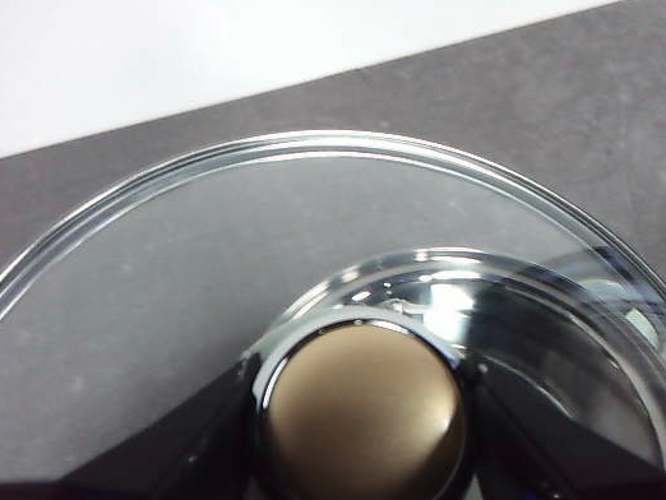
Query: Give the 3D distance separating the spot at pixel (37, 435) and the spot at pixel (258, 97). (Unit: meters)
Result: Approximately 0.63 meters.
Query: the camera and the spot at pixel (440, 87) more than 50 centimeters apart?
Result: Yes.
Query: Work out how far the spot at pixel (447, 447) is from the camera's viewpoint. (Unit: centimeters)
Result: Approximately 10 centimeters.
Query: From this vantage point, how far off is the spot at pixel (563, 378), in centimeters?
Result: Approximately 17 centimeters.
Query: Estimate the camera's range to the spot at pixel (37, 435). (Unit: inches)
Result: Approximately 8 inches.
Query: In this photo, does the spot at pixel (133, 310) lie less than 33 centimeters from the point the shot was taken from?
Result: Yes.
